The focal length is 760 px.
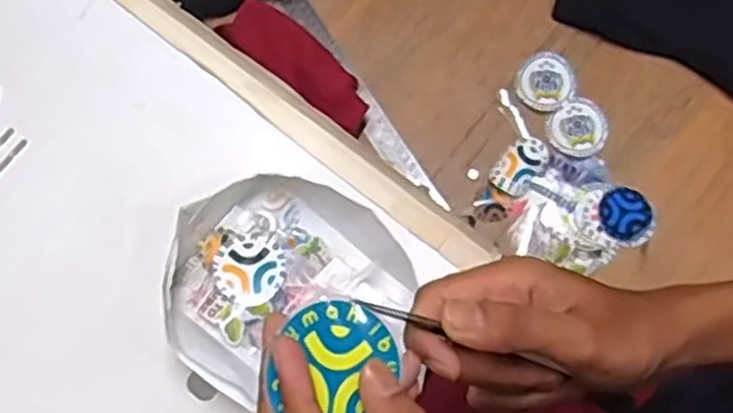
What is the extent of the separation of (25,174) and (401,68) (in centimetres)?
37.2

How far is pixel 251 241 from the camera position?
57.6cm

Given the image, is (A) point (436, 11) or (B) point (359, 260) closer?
(B) point (359, 260)

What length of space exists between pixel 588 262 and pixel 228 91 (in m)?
0.377

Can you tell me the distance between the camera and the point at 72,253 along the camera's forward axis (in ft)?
1.950

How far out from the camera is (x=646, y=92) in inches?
30.47

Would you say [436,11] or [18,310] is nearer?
[18,310]

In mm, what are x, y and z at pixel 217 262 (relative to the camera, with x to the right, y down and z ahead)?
(-111, 41, 565)

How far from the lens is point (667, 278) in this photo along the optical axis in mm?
732

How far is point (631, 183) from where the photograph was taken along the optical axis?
74.6cm

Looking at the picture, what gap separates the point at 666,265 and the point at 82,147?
0.544m

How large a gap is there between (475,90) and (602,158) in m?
0.145

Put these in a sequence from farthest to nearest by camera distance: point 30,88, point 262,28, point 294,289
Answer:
1. point 262,28
2. point 30,88
3. point 294,289

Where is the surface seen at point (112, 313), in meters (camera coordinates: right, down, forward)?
(-0.196, 0.082, 0.586)

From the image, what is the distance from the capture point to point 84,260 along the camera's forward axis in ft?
1.949

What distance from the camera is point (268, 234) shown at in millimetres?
581

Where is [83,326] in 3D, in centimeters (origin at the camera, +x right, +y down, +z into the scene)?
(-21.8, 9.3, 58.3)

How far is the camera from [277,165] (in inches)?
23.62

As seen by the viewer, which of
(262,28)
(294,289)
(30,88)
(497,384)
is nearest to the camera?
(497,384)

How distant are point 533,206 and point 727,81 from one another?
0.236 meters

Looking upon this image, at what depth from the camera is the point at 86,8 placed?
63.4 cm

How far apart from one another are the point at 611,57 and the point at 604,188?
0.463ft
